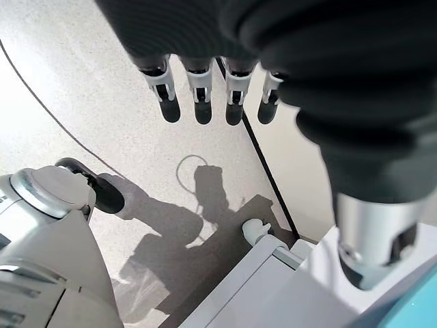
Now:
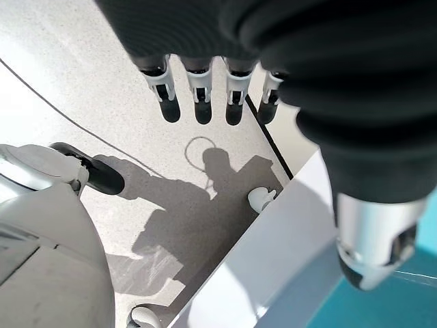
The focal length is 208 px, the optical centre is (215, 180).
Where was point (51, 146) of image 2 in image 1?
[61, 162]
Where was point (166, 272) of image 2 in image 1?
[152, 299]
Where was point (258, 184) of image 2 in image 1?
[253, 215]
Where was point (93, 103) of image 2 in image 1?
[107, 125]
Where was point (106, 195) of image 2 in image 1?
[105, 213]
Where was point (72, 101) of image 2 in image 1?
[87, 121]
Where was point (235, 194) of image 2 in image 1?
[230, 223]
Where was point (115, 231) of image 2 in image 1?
[107, 250]
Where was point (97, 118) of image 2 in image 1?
[108, 139]
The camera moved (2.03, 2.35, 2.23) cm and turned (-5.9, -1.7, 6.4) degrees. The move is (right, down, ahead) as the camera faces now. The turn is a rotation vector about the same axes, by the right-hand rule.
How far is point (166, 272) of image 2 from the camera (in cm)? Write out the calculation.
Same point in image 1: (152, 299)
Lens distortion: small
Without the rotation = (152, 299) rotated by (5.9, 1.7, -6.4) degrees = (173, 277)
Parallax in x = 173 - 166 = 7 px, too small to triangulate
Estimated depth ≈ 73.6 cm
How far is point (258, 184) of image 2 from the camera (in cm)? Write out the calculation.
Same point in image 1: (253, 215)
Lens distortion: small
Without the rotation = (253, 215) rotated by (5.9, 1.7, -6.4) degrees = (261, 189)
Parallax in y = 189 - 184 = 5 px, too small to triangulate
Estimated depth ≈ 83.7 cm
